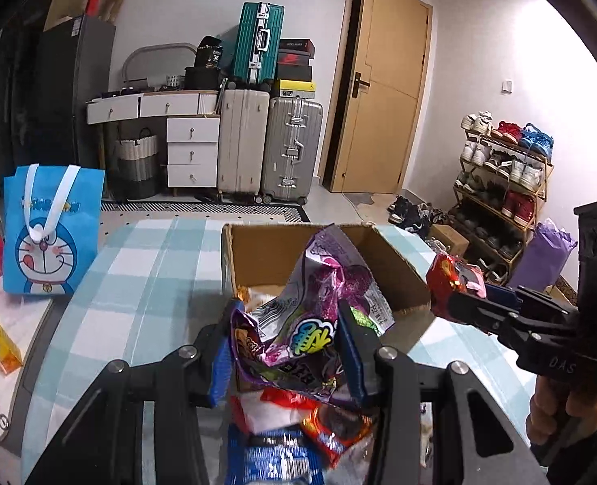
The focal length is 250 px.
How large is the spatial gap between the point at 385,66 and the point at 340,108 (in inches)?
24.49

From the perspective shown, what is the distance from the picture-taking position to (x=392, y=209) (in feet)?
6.593

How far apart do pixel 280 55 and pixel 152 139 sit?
1.077m

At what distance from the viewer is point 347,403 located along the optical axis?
198mm

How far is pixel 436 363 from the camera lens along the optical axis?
0.282 m

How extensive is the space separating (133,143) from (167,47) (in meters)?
0.885

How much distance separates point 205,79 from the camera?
129.3cm

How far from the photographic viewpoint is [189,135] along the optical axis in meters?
1.426

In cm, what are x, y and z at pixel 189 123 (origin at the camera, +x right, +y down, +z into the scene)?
(-70.2, -77.7, 138.1)

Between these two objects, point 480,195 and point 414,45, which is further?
point 414,45

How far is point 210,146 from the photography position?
4.926 ft

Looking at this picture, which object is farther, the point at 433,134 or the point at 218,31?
the point at 433,134

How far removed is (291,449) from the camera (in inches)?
6.33

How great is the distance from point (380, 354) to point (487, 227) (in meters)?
1.868

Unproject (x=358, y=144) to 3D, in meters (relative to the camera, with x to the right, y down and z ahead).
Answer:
(0.547, -0.874, 2.080)

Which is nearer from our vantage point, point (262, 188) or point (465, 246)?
point (465, 246)

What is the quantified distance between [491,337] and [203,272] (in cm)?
52.0

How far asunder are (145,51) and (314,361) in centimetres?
231.6

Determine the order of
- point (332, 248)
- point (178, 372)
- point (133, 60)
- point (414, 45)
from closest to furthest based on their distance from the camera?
point (178, 372) < point (332, 248) < point (133, 60) < point (414, 45)

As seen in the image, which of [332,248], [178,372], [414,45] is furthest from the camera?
[414,45]

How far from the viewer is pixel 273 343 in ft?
0.341

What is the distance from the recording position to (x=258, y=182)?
5.582ft

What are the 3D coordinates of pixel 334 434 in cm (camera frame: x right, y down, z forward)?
(3.5, 17.4, 17.7)
